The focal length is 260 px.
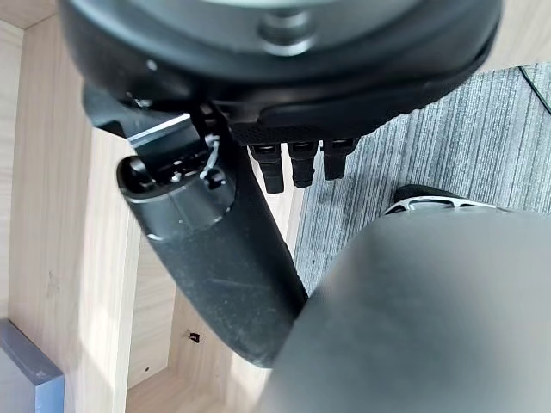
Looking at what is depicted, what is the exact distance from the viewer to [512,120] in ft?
1.572

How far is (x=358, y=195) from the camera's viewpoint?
0.615 metres

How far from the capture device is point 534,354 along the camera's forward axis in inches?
2.83

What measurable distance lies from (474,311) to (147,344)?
714 mm

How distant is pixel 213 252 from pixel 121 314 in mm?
290

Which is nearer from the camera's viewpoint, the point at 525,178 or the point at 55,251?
the point at 55,251

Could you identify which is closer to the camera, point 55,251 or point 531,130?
point 55,251

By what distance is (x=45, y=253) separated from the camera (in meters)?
0.371

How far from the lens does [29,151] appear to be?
39.7 cm

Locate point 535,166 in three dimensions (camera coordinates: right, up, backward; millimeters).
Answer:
(469, 86, -464)

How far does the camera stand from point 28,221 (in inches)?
15.63

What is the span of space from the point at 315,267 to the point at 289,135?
0.628 metres

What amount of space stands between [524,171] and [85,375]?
752 millimetres

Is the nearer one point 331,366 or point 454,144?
point 331,366

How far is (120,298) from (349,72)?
0.326 meters

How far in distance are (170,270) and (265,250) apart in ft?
0.087

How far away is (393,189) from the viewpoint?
1.894 feet

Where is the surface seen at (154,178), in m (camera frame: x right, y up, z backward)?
(-0.029, 0.009, -0.063)

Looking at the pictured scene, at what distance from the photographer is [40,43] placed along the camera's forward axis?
14.89 inches

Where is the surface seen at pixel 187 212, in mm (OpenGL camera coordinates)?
(-20, 0, -60)

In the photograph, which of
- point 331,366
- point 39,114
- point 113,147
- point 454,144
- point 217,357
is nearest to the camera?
point 331,366

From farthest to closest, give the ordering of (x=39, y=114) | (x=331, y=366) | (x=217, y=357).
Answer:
(x=217, y=357) → (x=39, y=114) → (x=331, y=366)

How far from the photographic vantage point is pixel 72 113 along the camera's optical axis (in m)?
0.342
